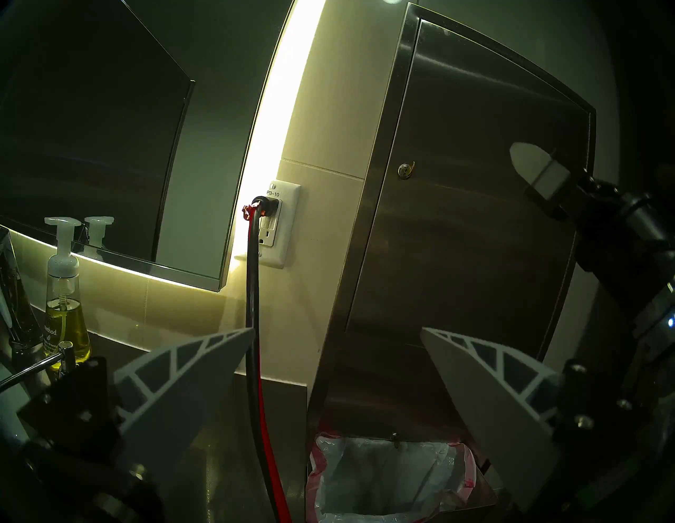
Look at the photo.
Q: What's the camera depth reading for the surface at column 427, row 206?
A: It's 375 mm away.
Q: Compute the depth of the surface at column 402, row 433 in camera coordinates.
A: About 474 mm from the camera.
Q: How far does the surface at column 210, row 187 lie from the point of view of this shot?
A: 292 mm from the camera.
